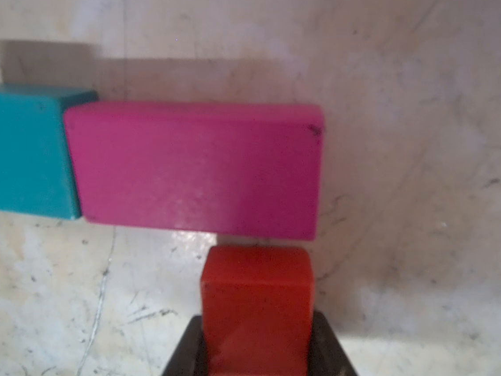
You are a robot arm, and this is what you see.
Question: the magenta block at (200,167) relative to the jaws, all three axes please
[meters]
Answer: left 0.013, up 0.057 and forward 0.001

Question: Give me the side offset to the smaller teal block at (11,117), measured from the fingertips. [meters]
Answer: left 0.060

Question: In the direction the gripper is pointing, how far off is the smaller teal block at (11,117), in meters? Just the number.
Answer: 0.008

